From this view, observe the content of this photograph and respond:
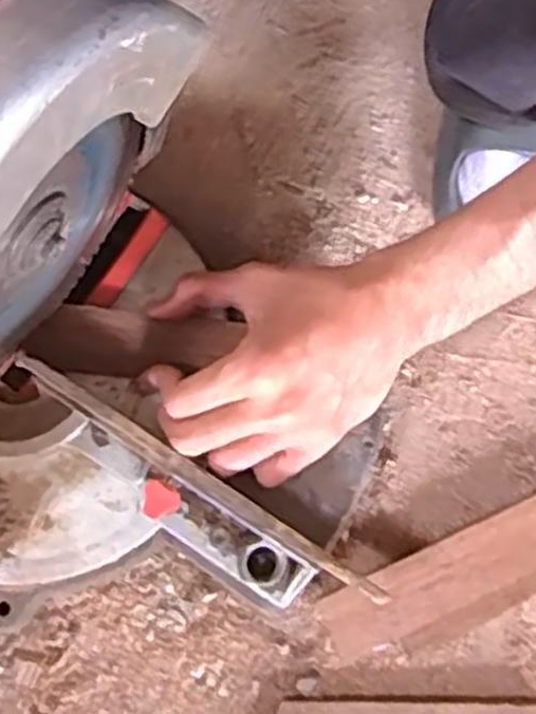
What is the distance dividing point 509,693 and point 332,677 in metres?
0.098

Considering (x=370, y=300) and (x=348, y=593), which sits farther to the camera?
(x=348, y=593)

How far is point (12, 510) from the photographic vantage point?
42.9 cm

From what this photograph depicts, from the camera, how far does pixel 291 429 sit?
0.411 metres

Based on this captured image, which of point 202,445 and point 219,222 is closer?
point 202,445

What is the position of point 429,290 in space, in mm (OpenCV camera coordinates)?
(78, -32, 402)

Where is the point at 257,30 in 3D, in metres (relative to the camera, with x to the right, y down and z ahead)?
(-0.007, -0.217, 0.533)

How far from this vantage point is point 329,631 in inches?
18.39

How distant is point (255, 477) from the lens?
427 mm

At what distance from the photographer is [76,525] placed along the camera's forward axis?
43.2 centimetres

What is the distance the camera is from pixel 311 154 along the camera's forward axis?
521 mm

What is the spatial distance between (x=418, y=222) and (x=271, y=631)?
0.845 feet

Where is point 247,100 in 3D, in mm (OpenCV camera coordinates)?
(-13, -166, 523)

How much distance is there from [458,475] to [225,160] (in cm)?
24.0

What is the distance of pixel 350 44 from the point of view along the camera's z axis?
0.536 meters

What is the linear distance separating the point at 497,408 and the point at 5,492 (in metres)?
0.286

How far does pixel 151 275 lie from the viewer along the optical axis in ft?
1.505

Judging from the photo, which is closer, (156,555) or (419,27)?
(156,555)

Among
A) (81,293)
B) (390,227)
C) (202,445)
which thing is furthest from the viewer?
(390,227)

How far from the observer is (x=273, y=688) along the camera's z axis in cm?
46.8

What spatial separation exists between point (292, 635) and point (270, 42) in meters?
0.366

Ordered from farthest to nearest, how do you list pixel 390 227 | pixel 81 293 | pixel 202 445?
1. pixel 390 227
2. pixel 81 293
3. pixel 202 445

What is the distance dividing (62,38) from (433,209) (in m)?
0.304
